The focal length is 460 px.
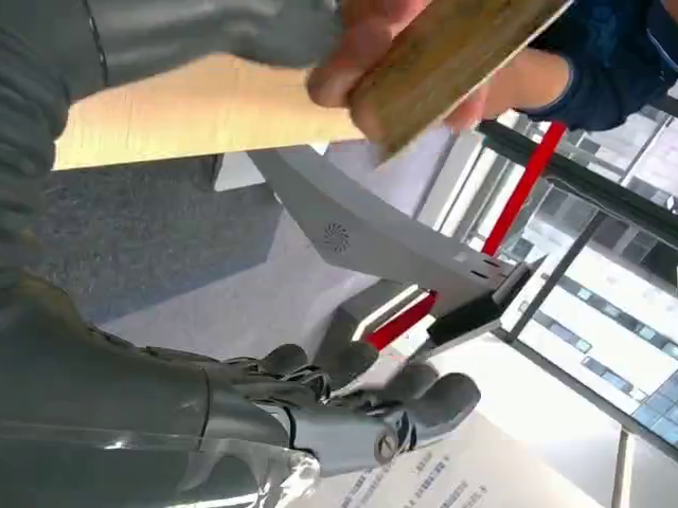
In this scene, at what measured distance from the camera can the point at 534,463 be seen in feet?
9.84

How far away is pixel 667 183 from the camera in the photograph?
3310 mm

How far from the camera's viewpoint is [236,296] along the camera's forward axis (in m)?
2.20

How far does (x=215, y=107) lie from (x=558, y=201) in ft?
12.49

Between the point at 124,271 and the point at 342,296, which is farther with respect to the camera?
the point at 342,296

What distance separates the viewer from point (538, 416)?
3300mm

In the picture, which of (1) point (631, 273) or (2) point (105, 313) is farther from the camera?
(1) point (631, 273)

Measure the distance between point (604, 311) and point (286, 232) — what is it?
2.92m

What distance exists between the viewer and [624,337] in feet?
11.97

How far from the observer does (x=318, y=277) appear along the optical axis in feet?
9.33

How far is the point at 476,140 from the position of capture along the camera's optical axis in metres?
3.40

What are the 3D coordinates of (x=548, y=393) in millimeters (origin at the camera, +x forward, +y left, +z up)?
(3559, -1654, -1101)

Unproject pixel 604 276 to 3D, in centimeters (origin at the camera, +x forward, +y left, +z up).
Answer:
(366.7, -216.6, -18.6)

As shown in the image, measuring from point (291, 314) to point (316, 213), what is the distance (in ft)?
5.01

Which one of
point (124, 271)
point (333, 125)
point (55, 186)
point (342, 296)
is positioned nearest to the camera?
point (333, 125)

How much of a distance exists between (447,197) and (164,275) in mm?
2506

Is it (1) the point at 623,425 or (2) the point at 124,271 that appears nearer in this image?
(2) the point at 124,271

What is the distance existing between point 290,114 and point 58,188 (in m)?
0.93

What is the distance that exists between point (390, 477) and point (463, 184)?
241.2cm

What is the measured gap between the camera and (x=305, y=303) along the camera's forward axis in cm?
291.3

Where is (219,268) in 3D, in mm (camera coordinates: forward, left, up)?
(1941, 500, -60)

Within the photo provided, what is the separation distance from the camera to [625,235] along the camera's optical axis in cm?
353.4

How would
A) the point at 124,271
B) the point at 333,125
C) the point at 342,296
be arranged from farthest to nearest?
1. the point at 342,296
2. the point at 124,271
3. the point at 333,125
